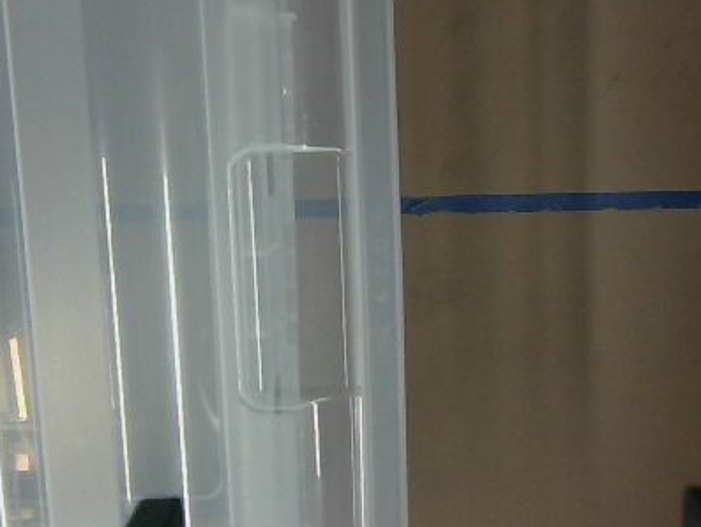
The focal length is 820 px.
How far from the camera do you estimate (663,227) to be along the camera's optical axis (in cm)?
44.6

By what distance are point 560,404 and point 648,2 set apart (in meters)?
0.224

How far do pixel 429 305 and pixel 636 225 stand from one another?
0.121m

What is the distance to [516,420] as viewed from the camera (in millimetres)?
469

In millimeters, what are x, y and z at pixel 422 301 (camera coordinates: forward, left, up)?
(456, -40, -21)

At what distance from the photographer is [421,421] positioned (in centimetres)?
47.0

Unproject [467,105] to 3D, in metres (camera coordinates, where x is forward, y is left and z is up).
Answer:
(0.434, -0.062, 0.085)

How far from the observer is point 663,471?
1.556 ft

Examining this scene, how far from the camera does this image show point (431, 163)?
0.441 m

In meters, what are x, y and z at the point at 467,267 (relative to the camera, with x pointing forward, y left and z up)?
(0.452, -0.064, -0.002)

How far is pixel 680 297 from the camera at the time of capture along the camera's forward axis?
45.4cm

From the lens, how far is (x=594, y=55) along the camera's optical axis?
1.406 feet

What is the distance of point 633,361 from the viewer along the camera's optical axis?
1.515ft

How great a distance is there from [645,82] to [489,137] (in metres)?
0.088

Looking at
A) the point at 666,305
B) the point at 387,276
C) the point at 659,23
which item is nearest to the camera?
the point at 387,276

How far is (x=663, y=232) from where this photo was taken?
447mm

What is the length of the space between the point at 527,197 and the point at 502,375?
0.101 metres

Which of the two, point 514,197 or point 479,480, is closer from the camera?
point 514,197

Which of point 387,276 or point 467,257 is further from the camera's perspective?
point 467,257

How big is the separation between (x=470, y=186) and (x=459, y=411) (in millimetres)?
127

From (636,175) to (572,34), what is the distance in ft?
0.275

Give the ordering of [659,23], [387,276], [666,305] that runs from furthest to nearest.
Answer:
[666,305] > [659,23] > [387,276]

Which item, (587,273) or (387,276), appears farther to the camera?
(587,273)
